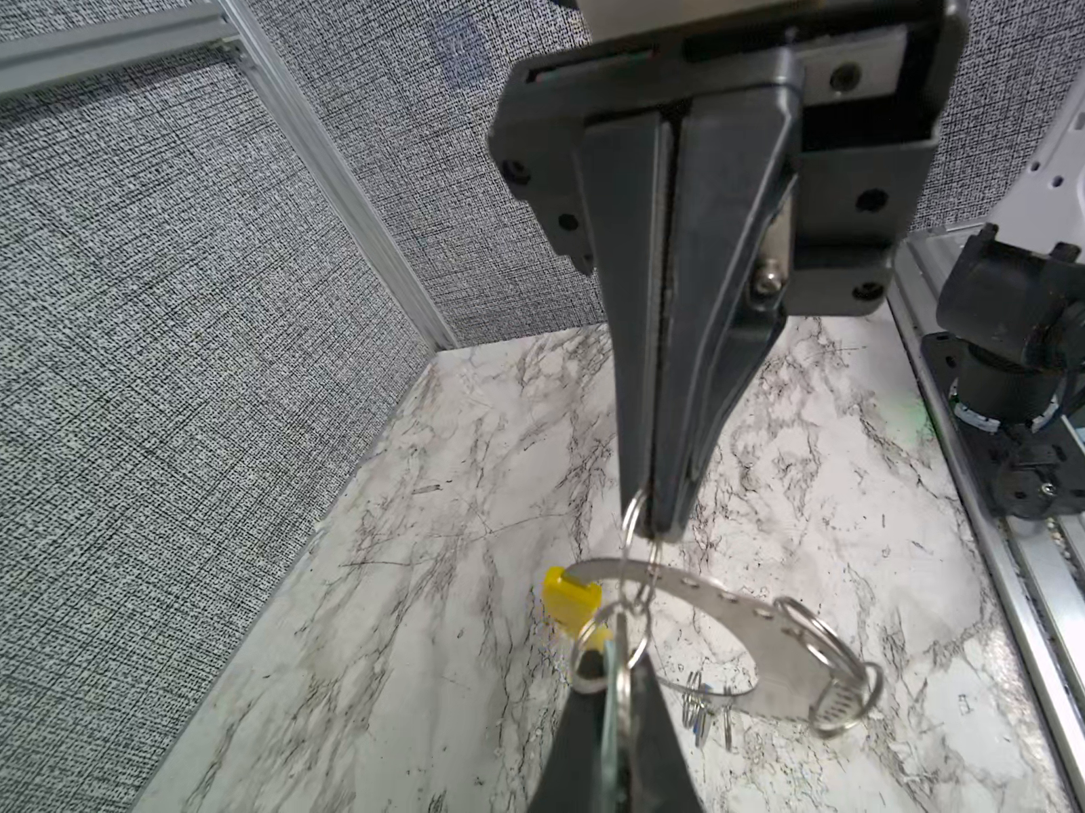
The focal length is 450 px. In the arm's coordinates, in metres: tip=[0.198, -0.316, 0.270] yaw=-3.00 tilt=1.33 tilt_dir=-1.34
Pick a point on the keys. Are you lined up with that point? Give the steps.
Keys: pixel (697, 711)
Spot straight below the gripper: below the picture
Error right in the picture ≈ -0.021 m
Error up in the picture ≈ 0.076 m
Picture right, in the arm's axes = (cos(yaw), sin(yaw)) = (cos(-3.00), sin(-3.00)) = (-0.990, -0.141)
Picture up, in the arm's axes = (-sin(yaw), cos(yaw)) = (0.141, -0.990)
Move = error right × picture right + error up × picture up = -0.021 × (-0.990, -0.141) + 0.076 × (0.141, -0.990) = (0.032, -0.072) m
Goal = tip + move = (0.198, -0.316) + (0.032, -0.072) = (0.230, -0.388) m
Distance to move = √(0.032² + (-0.072)²) = 0.079 m
Lined up (within 0.02 m)? 0.079 ≥ 0.02, so no
